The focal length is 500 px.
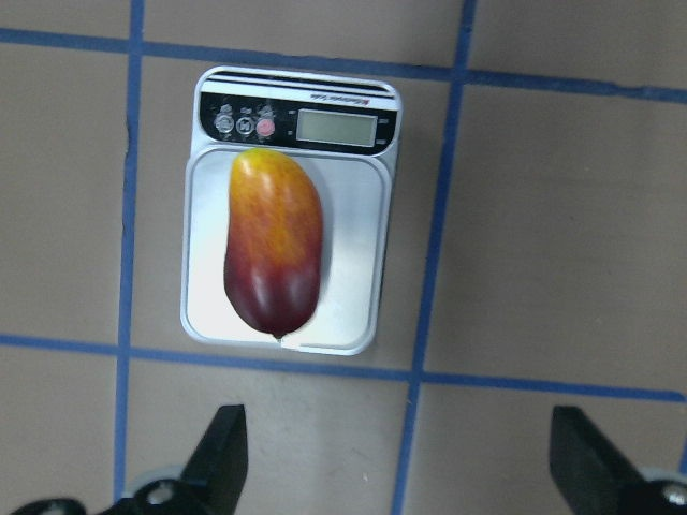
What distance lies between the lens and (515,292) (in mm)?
406

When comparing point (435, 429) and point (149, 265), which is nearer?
point (149, 265)

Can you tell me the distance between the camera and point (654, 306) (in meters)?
0.41

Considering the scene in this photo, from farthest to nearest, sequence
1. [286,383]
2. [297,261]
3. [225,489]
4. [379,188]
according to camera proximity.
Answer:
[286,383] → [379,188] → [297,261] → [225,489]

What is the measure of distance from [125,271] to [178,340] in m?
0.07

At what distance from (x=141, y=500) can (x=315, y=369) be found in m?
0.33

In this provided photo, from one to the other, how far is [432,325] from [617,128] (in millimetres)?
209

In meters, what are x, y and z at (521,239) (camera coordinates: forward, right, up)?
(0.398, 0.134, 0.013)

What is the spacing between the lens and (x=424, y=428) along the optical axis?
42.7cm

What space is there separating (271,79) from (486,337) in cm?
26.1

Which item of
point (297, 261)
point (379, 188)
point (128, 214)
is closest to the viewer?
point (297, 261)

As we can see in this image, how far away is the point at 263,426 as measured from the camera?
1.396 ft

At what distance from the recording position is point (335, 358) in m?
0.41

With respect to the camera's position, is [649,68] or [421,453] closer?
[649,68]

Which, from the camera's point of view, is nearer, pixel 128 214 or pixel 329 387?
pixel 128 214

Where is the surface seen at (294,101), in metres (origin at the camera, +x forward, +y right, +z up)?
(0.350, -0.040, 0.108)

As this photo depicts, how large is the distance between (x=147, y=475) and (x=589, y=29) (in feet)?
1.63

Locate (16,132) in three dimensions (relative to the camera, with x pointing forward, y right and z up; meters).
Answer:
(0.378, -0.254, 0.094)

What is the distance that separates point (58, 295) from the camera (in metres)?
0.40

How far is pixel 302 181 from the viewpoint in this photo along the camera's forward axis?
1.032ft

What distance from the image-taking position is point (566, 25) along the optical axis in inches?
14.46

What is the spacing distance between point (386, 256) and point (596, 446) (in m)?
0.29

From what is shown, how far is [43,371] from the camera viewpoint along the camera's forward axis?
16.28 inches
